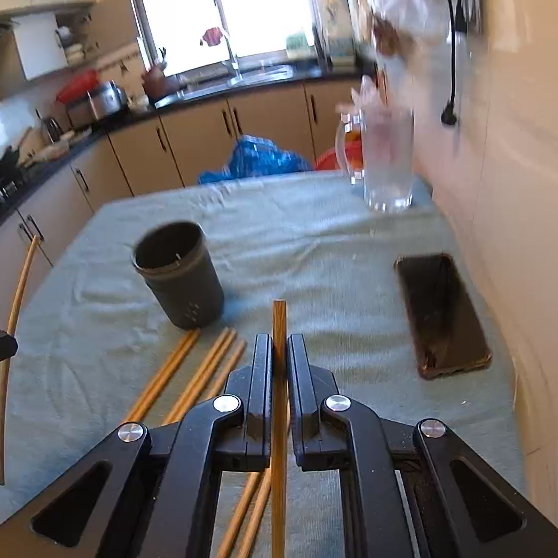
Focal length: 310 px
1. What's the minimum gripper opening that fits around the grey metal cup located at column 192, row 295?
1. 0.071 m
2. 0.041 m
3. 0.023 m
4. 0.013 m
1. 0.071 m
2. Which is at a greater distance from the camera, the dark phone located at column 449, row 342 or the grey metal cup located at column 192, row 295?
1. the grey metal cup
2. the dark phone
1. the grey metal cup
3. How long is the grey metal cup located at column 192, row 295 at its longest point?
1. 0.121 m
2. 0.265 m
1. 0.121 m
